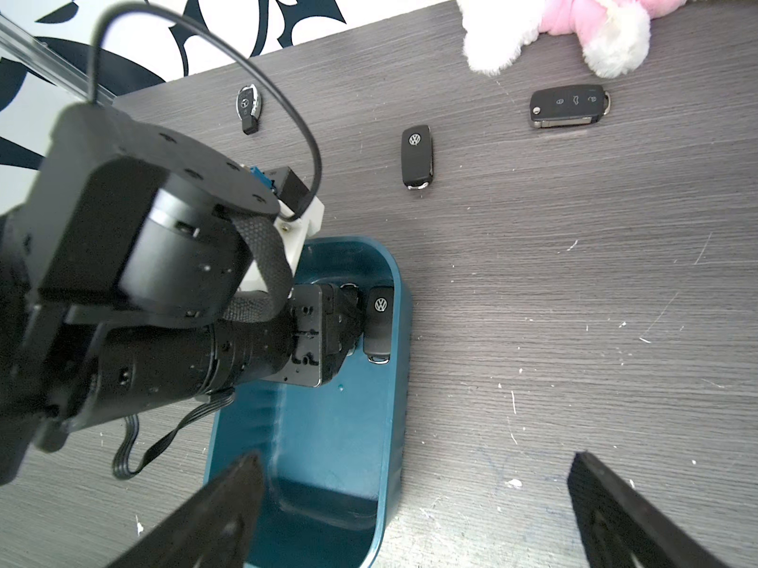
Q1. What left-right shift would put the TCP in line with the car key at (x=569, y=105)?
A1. 5.2 inches to the right

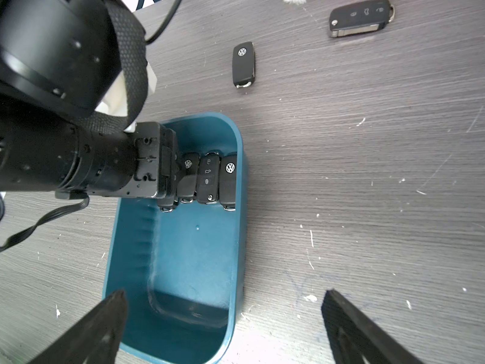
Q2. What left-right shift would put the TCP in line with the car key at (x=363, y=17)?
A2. 6.3 inches to the right

